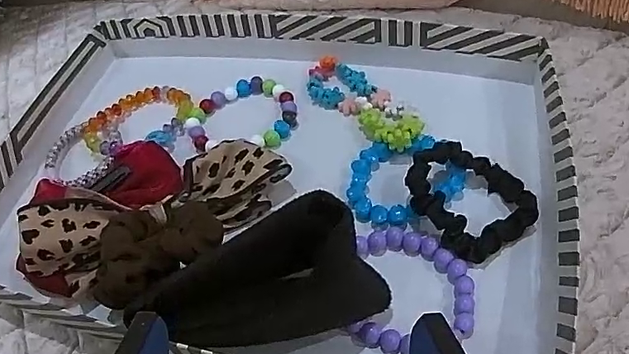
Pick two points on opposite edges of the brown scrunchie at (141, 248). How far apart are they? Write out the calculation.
Real span ≈ 6.3 cm
Edges: (95, 277), (206, 205)
Apparent span = sqrt((206 - 95)^2 + (277 - 205)^2) = 132 px
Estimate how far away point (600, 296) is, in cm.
21.0
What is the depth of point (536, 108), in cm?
28.6
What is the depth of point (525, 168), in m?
0.263
